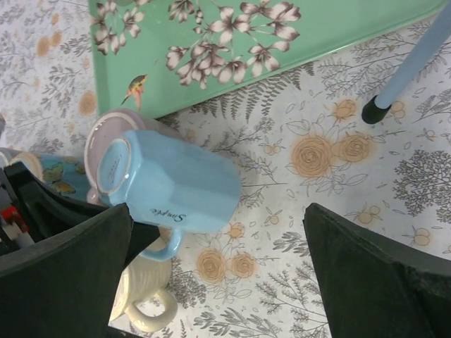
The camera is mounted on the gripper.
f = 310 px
If a flash went off at the camera, which object would its light reach first, the cream mug at (x=146, y=274) or the blue mug at (x=175, y=182)?
The blue mug

Suppose another picture is butted against this photo's left edge. Is the cream mug at (x=146, y=274) nearer that shared border than the opposite edge?
Yes

If someone wants the gripper to touch the cream mug at (x=146, y=274), which way, left or right, should they move it in the camera's view?
Left

